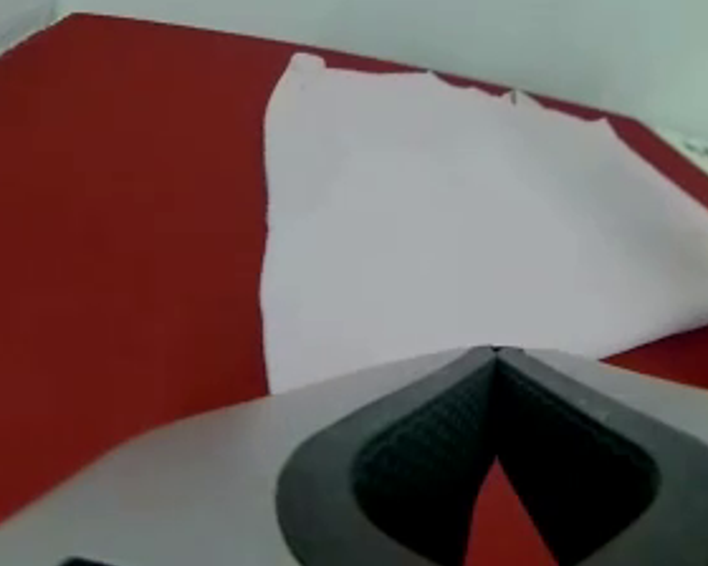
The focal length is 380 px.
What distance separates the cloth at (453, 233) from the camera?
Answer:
295 millimetres
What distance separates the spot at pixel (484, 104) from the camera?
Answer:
507 millimetres
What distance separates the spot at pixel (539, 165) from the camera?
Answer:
388 millimetres
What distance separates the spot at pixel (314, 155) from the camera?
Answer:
323 millimetres
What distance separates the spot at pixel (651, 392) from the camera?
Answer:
70 millimetres
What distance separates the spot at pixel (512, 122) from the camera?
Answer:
487 millimetres
